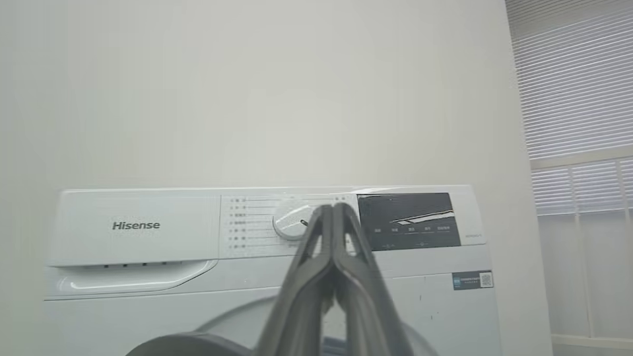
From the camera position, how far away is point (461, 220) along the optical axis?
506mm

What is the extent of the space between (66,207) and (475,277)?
1.866ft

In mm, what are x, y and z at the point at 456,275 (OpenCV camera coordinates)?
(212, 150, 471)

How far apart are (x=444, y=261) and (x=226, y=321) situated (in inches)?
12.63

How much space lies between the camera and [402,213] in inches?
19.57

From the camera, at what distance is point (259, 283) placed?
0.428 meters

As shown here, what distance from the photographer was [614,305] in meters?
1.381

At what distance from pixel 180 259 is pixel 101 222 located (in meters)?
0.107

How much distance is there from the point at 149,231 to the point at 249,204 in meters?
0.126

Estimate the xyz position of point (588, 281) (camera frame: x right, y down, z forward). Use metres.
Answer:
(1.372, 0.521, 1.471)

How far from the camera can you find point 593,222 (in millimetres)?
1455

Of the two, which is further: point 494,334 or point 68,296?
point 494,334

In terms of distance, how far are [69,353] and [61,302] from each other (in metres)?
0.059

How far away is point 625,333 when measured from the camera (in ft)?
4.394

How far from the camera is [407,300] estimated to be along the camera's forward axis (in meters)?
0.449

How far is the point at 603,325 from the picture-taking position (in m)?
1.412

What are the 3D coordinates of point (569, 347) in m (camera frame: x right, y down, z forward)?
(1.330, 0.894, 1.524)

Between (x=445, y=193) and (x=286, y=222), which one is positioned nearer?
(x=286, y=222)

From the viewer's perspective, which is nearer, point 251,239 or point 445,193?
point 251,239

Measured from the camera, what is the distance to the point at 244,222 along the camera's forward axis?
0.452 m

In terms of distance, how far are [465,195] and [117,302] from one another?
0.518 metres
